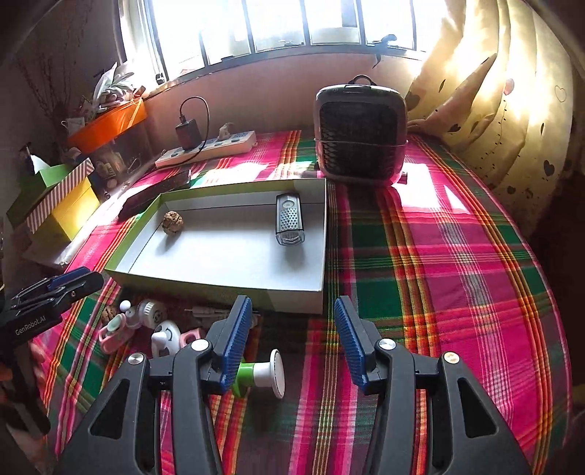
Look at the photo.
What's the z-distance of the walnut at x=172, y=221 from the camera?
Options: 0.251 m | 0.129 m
0.251 m
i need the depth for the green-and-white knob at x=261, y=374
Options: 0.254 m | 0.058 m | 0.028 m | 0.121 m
0.121 m
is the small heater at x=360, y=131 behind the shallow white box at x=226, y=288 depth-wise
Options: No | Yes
Yes
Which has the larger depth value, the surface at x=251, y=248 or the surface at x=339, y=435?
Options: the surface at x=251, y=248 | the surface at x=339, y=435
the surface at x=251, y=248
